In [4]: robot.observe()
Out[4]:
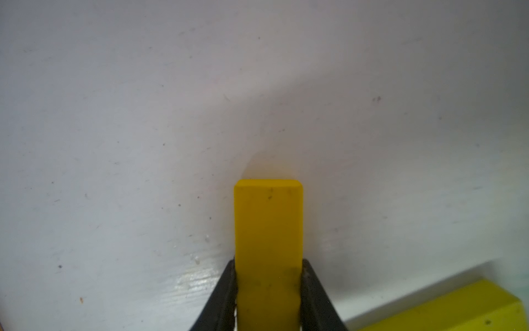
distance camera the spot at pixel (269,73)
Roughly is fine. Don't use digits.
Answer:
Three inches
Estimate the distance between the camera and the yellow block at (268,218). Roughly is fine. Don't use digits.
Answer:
Three inches
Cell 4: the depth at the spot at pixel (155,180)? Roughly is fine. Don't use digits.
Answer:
Four inches
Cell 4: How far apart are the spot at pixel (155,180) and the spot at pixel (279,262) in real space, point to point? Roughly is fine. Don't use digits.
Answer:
Three inches
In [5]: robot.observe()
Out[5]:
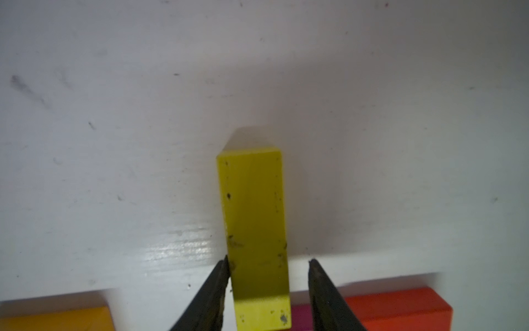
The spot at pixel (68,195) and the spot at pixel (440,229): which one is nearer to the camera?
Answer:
The spot at pixel (68,195)
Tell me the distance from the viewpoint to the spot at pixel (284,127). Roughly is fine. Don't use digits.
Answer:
Four inches
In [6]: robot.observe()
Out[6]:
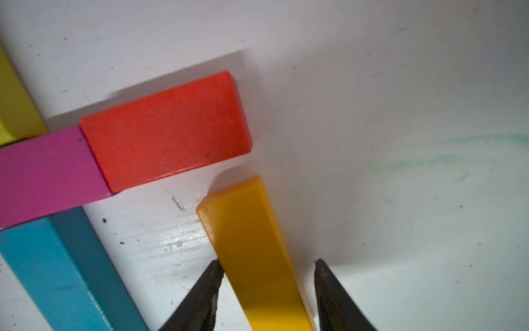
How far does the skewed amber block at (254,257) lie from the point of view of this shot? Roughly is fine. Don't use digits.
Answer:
Three inches
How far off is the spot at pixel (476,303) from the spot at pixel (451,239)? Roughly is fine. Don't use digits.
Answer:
Two inches
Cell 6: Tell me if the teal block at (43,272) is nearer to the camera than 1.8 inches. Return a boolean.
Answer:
False
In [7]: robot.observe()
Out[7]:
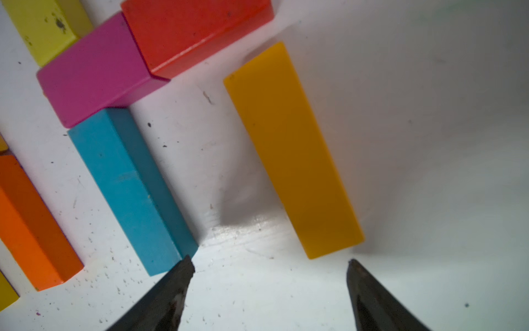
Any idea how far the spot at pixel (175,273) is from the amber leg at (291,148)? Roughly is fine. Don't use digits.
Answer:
Three inches
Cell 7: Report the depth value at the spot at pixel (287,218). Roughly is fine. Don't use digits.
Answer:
Four inches
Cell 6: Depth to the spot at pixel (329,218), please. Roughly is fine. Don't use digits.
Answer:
Four inches
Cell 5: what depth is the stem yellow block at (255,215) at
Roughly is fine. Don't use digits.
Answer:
Three inches
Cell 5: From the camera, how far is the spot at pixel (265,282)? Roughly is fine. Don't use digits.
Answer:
Four inches
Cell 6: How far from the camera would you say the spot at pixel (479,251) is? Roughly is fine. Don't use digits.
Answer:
Four inches
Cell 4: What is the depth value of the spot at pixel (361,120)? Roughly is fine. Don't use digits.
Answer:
Three inches
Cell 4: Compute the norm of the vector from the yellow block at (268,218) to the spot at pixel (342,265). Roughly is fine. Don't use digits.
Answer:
Two inches
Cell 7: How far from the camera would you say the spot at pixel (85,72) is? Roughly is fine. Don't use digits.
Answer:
Three inches
